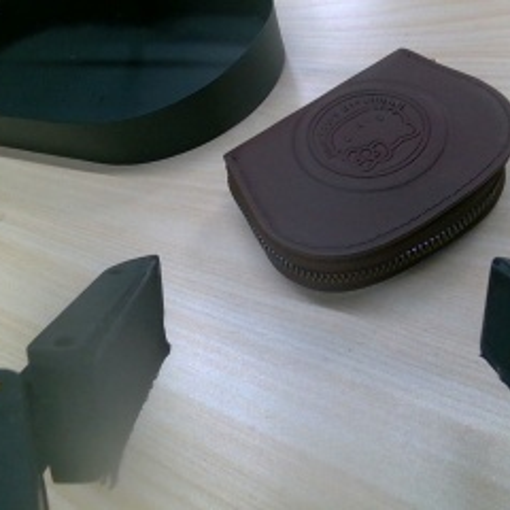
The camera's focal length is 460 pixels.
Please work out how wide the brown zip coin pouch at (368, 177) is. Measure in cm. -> approximately 10.8 centimeters
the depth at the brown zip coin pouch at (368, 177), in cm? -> approximately 17.1 centimeters
